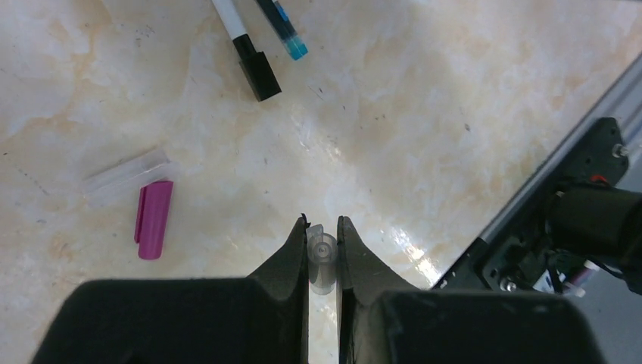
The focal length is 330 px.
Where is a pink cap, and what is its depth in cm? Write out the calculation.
Location: (154, 197)
Edges: (145, 259), (157, 182)
Size in the image = √((157 − 145)² + (259 − 182)²) = 78 px
True size ≈ 4.1 cm
Depth = focal length × true size ÷ size in the image = 330 × 4.1 ÷ 78 = 17.3 cm
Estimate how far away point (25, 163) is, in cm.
14.8
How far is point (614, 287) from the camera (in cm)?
37.7
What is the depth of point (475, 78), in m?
0.242
